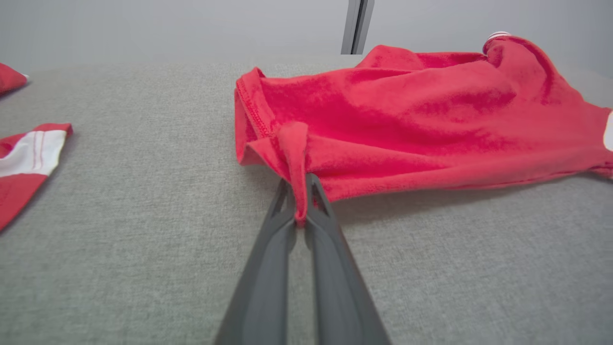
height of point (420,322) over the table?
It's 0.00 m up.
